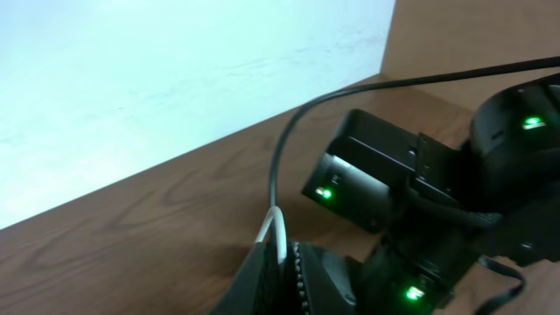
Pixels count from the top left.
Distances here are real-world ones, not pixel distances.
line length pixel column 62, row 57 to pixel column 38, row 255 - 11.3 inches
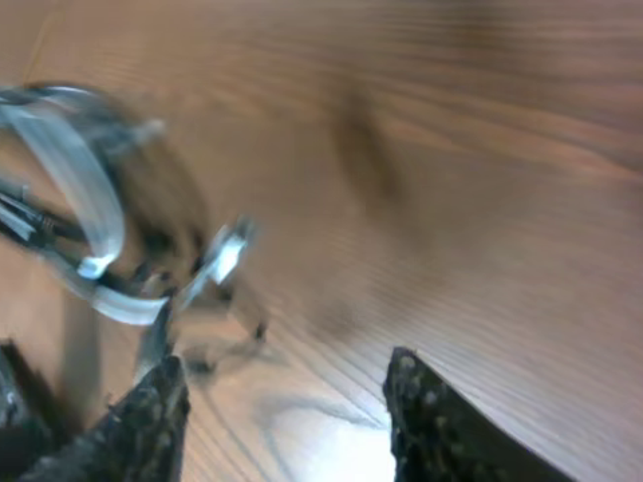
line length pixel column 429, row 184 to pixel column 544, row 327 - 4.3 inches
